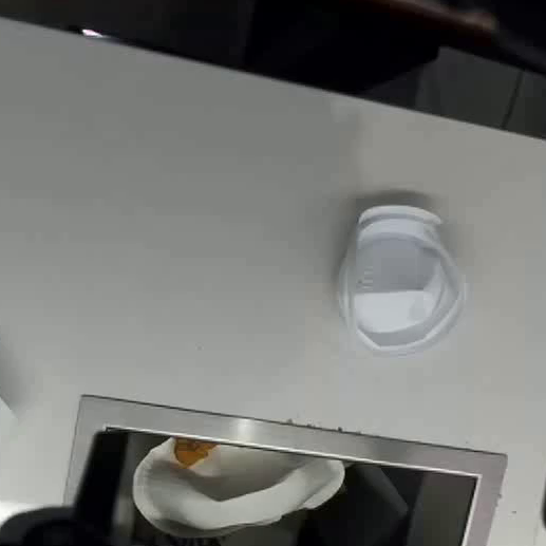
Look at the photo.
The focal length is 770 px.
(1) I need the width of the plastic cup lid. Reply in plain English.
Solution: I'd put it at 7.8 cm.
(2) How far back from the lens is the plastic cup lid? Reply in plain English.
Solution: Depth: 47.8 cm.
